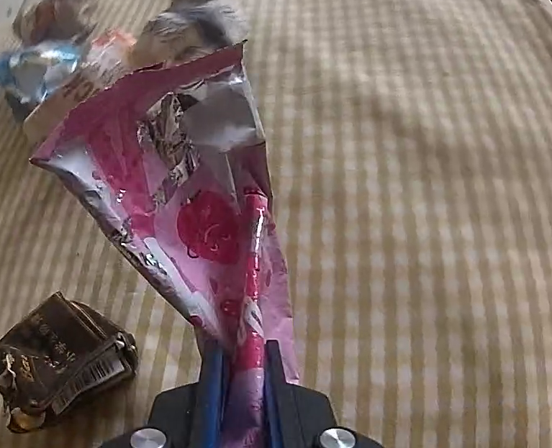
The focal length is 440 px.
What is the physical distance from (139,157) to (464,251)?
0.135m

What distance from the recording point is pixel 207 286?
11.9 centimetres

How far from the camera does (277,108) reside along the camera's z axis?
0.771ft

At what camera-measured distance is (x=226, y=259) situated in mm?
125

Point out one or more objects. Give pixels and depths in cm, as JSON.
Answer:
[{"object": "checked tablecloth", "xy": [453, 195], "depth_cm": 19.2}, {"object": "pink foil wrapper", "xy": [193, 195], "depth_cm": 12.6}, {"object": "dark brown wrapper", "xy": [60, 364], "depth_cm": 15.5}]

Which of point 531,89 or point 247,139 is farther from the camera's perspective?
point 531,89

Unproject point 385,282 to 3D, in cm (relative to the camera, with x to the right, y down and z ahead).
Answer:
(4.5, 2.4, 17.6)

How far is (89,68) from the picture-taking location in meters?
0.226

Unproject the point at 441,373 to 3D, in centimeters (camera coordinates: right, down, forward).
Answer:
(6.4, 5.5, 15.3)

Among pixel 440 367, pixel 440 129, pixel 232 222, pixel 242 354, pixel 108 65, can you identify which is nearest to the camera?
pixel 242 354

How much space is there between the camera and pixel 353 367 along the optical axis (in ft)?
0.527

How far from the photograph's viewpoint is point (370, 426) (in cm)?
14.8

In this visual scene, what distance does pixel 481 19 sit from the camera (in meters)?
0.253

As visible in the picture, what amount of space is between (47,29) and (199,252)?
10.92 inches

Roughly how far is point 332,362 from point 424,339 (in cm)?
3.7

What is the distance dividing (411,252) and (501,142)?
0.080 m

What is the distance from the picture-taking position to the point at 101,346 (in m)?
0.161

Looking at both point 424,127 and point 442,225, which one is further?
point 424,127
